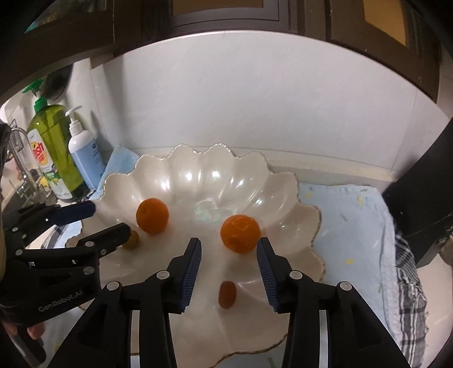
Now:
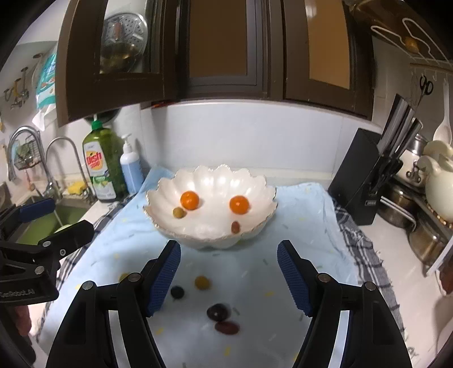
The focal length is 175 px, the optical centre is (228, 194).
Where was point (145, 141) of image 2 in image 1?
[102, 113]
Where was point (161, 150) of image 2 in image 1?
[122, 123]
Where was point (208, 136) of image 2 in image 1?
[190, 94]
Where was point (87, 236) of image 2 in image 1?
on the gripper
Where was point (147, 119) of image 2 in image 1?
[100, 80]
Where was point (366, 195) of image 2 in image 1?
[442, 232]
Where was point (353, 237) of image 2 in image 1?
[409, 295]
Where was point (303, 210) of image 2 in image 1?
[353, 242]
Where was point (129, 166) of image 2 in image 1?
[78, 154]
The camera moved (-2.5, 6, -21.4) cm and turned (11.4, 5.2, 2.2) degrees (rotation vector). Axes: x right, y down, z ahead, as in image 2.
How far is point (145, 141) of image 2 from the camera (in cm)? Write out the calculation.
Match in image 1: (102, 113)
Lens distortion: too large to triangulate
Estimated depth ≈ 46.1 cm
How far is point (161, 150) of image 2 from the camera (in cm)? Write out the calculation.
Match in image 1: (122, 123)
Lens distortion: too large to triangulate
Estimated depth ≈ 47.5 cm
